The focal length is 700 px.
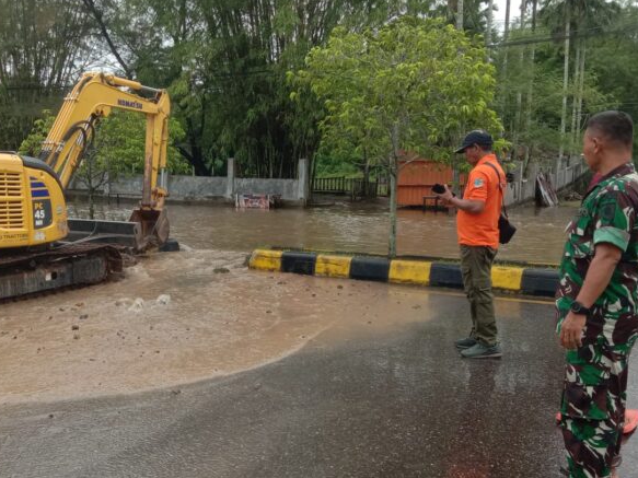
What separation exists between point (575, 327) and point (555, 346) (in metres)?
3.39

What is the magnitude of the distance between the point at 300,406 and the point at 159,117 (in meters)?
7.54

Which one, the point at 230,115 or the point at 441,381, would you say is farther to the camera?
the point at 230,115

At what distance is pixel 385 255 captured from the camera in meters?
11.0

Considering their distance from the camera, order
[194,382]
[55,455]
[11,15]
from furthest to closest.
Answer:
[11,15] → [194,382] → [55,455]

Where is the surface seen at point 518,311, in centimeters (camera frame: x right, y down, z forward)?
(220, 81, 799)

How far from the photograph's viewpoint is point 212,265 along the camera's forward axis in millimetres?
10833

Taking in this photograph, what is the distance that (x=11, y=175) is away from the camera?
778 centimetres

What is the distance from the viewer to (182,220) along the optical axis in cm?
2003

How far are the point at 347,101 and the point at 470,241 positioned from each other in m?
4.74

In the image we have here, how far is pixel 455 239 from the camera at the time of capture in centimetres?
1607

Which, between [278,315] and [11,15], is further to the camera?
[11,15]

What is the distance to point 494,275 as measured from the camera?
924 centimetres

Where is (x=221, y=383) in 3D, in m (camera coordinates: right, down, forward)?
(-0.73, 1.08, 5.20)

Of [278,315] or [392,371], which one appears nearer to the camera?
[392,371]

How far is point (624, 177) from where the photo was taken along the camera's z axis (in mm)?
3297

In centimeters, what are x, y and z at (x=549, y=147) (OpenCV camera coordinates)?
(952, -378, 3026)

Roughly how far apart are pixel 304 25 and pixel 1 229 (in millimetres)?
18676

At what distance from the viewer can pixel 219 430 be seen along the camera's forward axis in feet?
14.0

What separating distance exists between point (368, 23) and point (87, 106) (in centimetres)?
1462

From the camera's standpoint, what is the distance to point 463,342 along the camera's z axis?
249 inches

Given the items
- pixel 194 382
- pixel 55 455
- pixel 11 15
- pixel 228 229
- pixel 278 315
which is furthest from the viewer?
pixel 11 15

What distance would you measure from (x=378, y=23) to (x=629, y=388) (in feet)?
62.3
